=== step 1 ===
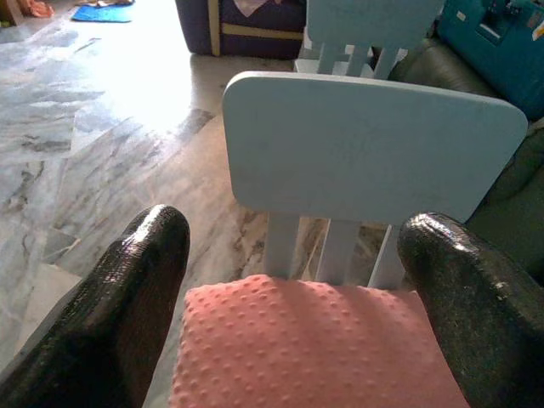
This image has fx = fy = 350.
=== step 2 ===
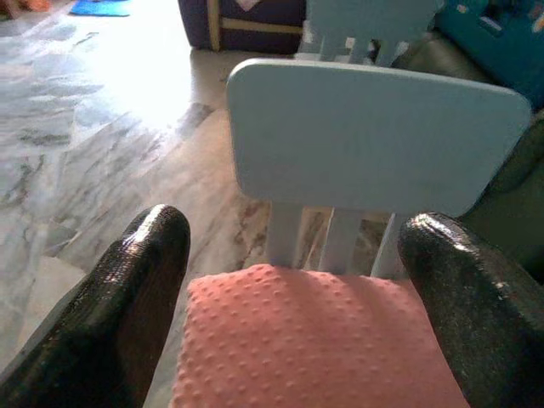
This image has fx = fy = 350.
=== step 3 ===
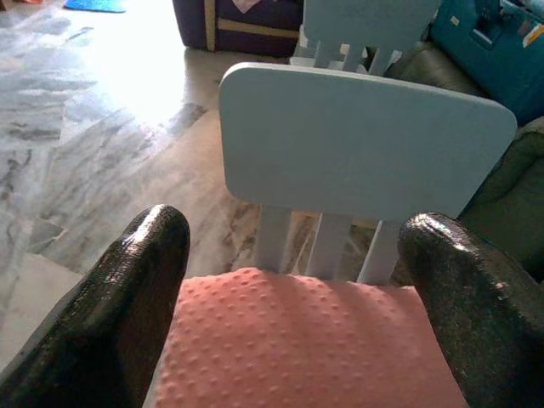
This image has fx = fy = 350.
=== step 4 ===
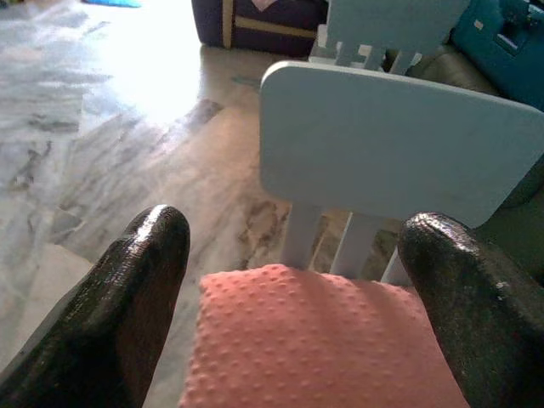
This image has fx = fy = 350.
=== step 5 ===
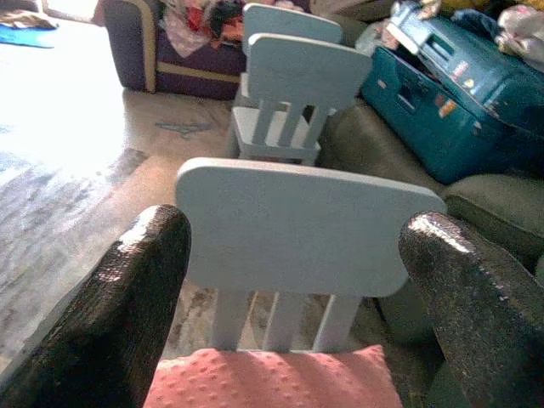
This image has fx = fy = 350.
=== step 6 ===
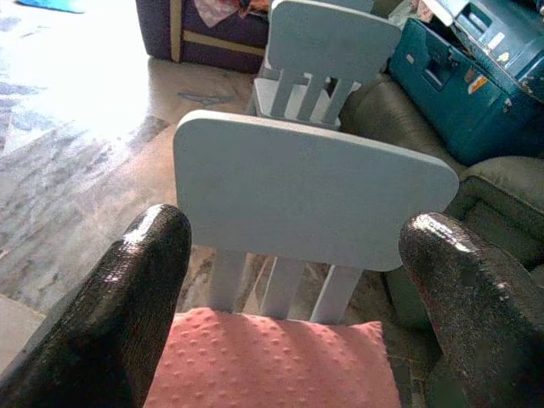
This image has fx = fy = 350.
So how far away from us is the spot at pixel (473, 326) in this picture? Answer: 2.8 inches.
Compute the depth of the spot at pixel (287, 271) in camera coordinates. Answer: 21.2 inches.
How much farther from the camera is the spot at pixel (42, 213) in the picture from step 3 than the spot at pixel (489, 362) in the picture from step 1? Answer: 37.2 inches.
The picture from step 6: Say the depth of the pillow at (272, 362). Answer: 19.0 inches.
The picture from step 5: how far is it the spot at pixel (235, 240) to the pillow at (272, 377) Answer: 8.8 inches.
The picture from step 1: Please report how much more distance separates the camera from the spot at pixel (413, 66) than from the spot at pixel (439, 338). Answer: 42.1 inches.
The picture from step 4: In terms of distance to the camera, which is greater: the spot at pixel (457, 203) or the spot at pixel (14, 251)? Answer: The spot at pixel (14, 251).
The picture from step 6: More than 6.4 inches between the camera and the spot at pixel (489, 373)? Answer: No.
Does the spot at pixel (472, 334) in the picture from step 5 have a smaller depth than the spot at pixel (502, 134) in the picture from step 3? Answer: Yes.
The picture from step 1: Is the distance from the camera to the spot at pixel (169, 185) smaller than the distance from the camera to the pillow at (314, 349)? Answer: No.
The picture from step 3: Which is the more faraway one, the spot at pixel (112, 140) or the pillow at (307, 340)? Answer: The spot at pixel (112, 140).
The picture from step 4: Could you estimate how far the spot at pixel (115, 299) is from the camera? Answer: 2.4 inches.
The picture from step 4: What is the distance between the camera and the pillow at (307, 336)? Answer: 17.9 inches.
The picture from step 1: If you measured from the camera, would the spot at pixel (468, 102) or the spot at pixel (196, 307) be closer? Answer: The spot at pixel (468, 102).
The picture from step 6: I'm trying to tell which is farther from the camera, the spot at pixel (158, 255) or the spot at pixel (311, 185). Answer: The spot at pixel (311, 185).
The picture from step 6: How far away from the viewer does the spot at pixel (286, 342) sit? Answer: 20.3 inches.
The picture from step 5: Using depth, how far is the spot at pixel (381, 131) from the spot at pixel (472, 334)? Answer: 43.2 inches.
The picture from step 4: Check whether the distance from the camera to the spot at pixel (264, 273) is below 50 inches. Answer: Yes.
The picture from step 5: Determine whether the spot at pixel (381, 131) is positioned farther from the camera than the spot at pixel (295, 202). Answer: Yes.
